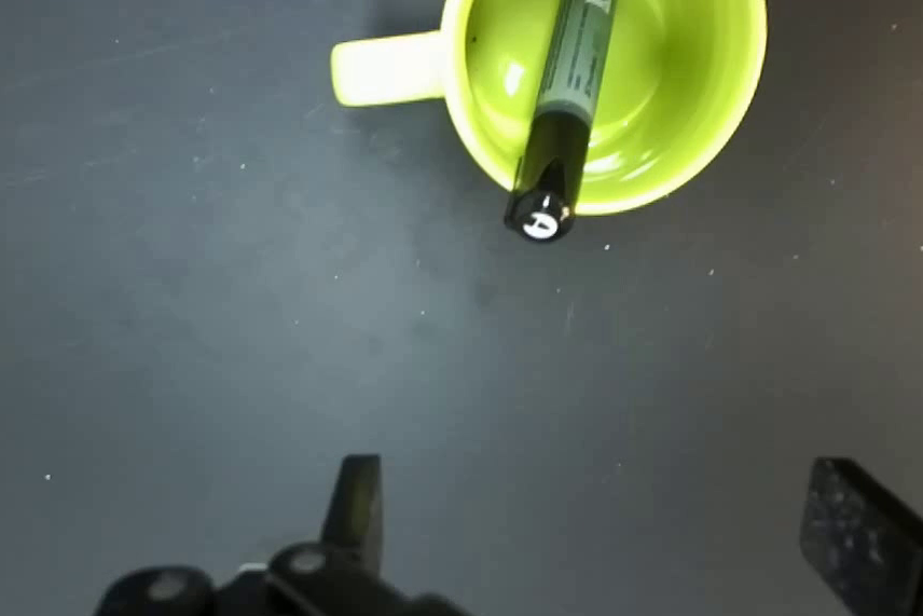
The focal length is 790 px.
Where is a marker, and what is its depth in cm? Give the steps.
Pixel: (539, 214)
Edges: (534, 111), (592, 124)
Span in the image = sqrt((592 - 534)**2 + (124 - 111)**2) = 59 px
Physical span ~ 1.7 cm
Depth = focal length * physical span / span in the image = 790 * 1.7 / 59 = 22.8 cm
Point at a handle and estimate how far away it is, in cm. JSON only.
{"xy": [386, 68], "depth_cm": 22.8}
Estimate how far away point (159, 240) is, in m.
0.333
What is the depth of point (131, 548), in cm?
39.9
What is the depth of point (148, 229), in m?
0.331
